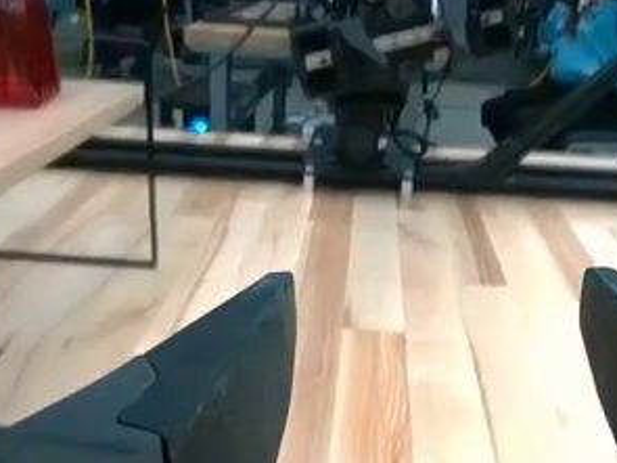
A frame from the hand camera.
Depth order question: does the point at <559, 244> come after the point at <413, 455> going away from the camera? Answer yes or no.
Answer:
Yes.
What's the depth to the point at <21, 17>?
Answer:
16.5 in.
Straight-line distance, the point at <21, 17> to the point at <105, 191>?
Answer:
12.8 in.
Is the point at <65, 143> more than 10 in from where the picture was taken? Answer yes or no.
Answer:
Yes.
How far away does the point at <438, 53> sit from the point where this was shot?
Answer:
22.0 in.
